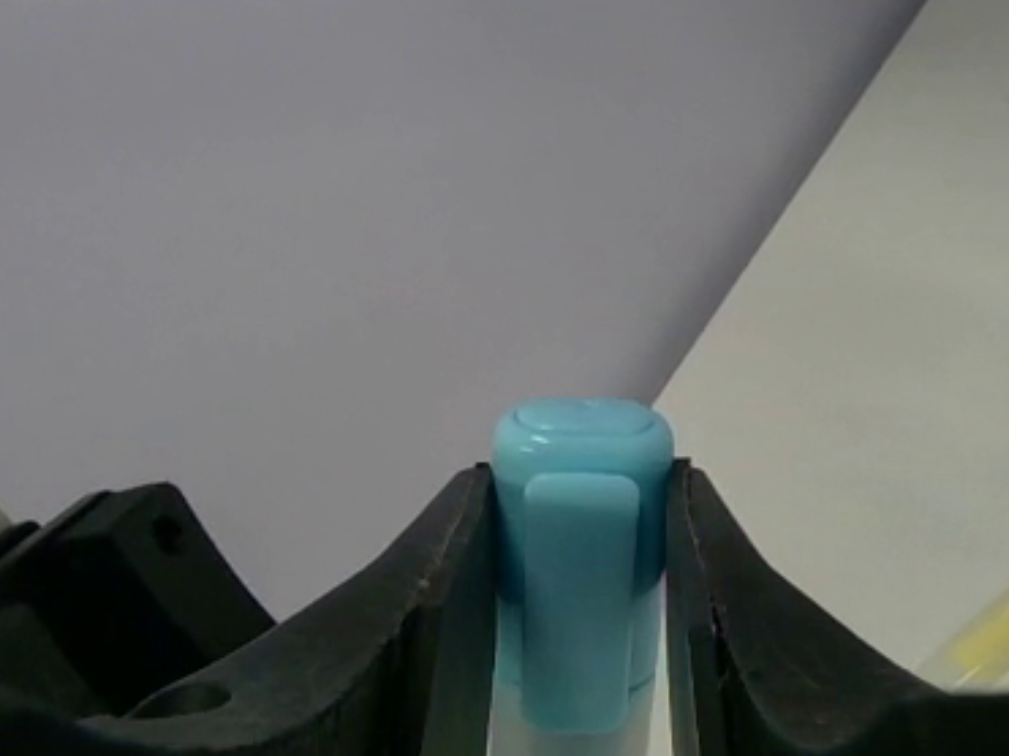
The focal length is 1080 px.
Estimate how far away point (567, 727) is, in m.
0.146
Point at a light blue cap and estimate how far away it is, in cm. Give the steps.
Location: (583, 463)
Endpoints: (583, 401), (583, 730)
Size in pixels = 730 - 401 = 329 px
Physical size ≈ 4.5 cm
Distance = focal length · physical size / size in pixels = 1080 · 4.5 / 329 = 14.8 cm
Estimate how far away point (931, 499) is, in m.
0.486
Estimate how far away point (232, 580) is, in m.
0.196
